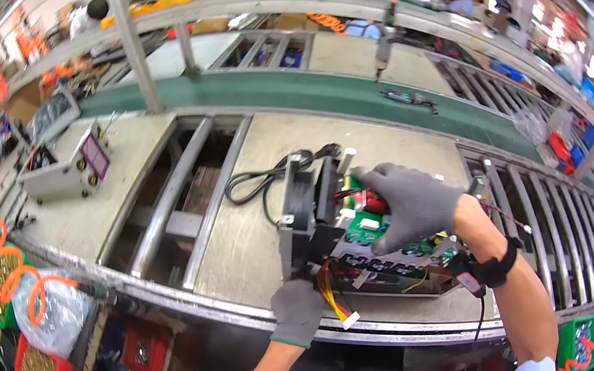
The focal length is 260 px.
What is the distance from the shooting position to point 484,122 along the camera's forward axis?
906 millimetres

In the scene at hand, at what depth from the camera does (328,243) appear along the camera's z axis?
367 millimetres

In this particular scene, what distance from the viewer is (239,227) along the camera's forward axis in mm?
572

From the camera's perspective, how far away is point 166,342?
674 mm

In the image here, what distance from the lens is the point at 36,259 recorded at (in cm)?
45.7

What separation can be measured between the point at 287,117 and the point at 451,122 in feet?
2.124

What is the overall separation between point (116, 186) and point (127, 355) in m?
0.581

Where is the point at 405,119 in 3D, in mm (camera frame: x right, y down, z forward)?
(393, -244, 860)

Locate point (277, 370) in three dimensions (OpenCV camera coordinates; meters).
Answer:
(-0.024, 0.280, 0.321)

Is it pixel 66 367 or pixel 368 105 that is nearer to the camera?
pixel 66 367

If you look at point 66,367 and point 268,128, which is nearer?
point 66,367

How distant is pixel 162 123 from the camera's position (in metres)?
0.849

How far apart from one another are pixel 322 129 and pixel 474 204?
58.3 centimetres

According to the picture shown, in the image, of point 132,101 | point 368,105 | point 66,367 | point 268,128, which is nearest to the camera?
point 66,367

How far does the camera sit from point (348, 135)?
2.536ft

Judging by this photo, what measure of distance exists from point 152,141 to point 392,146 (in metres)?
0.787

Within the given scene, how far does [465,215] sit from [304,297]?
10.44 inches

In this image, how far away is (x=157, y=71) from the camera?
46.23 inches

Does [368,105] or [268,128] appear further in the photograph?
[368,105]

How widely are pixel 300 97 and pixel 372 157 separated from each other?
1.249ft

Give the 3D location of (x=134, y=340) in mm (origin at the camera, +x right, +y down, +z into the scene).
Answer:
(-548, 519, 631)

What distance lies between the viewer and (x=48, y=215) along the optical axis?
0.564 m

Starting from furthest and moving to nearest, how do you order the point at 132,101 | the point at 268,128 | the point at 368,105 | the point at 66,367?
the point at 132,101 > the point at 368,105 > the point at 268,128 > the point at 66,367
